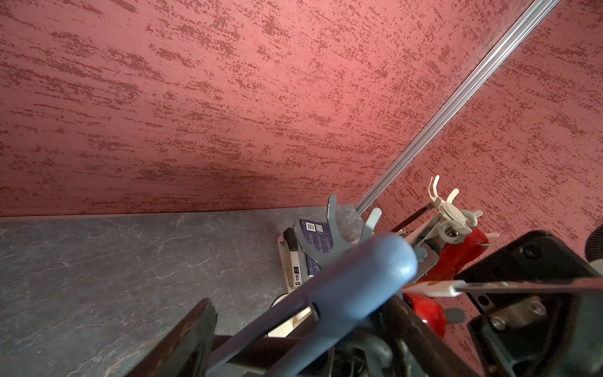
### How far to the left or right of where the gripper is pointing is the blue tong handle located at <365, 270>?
Right 0.9 in

